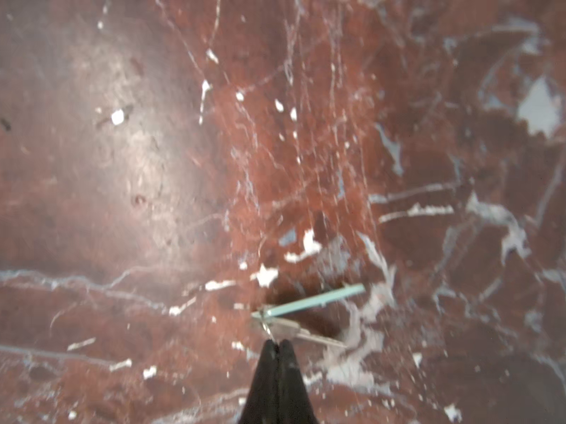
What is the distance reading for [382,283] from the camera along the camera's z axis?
0.115 m

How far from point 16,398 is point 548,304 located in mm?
283

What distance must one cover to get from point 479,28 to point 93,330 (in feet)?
0.652

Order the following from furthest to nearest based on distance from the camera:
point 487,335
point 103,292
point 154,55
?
point 487,335 → point 103,292 → point 154,55

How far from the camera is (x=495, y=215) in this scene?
10.8cm

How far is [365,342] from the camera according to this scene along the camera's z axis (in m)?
0.126

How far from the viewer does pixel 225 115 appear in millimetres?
88

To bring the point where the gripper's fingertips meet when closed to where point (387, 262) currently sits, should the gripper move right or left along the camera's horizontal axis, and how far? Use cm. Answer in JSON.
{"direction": "right", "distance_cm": 5.3}

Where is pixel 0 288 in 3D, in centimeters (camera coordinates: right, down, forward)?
(-12.8, 3.2, 10.3)

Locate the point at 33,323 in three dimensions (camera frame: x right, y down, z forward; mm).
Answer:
(-120, 50, 109)

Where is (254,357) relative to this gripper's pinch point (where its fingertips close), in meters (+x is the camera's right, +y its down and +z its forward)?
(-0.011, 0.020, 0.030)

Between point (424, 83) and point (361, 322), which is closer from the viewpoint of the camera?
point (424, 83)

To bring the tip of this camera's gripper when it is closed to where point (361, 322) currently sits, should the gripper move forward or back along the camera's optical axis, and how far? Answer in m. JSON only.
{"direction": "forward", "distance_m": 0.028}

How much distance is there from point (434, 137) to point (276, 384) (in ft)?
0.328

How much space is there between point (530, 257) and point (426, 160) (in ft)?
0.234

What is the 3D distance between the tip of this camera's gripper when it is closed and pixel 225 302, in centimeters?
3.2

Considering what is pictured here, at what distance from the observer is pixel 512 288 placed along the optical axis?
12.1 centimetres

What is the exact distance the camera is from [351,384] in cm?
13.4

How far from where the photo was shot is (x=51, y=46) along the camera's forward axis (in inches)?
3.06

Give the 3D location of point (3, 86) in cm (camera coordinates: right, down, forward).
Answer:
(-9.8, -4.1, 8.0)

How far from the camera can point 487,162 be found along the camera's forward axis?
0.330 ft

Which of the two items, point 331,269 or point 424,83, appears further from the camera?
point 331,269

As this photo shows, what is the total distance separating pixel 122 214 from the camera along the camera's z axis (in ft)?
0.317

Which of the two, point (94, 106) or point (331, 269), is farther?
point (331, 269)

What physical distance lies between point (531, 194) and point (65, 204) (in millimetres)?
195

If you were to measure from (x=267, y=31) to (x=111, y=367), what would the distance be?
162mm

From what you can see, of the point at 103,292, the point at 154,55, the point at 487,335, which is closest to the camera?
the point at 154,55
